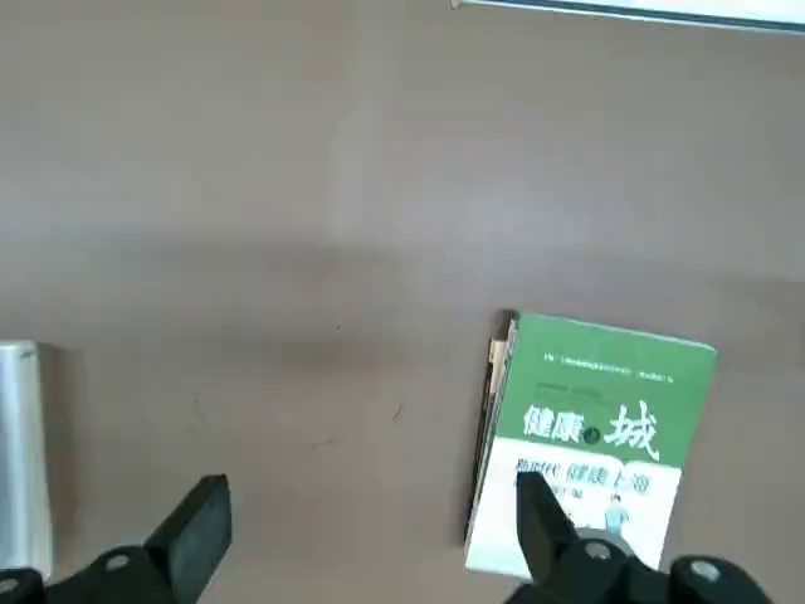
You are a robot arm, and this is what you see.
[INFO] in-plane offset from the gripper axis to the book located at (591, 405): 0.171 metres to the right / 0.064 metres down
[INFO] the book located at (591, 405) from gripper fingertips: 0.319 metres
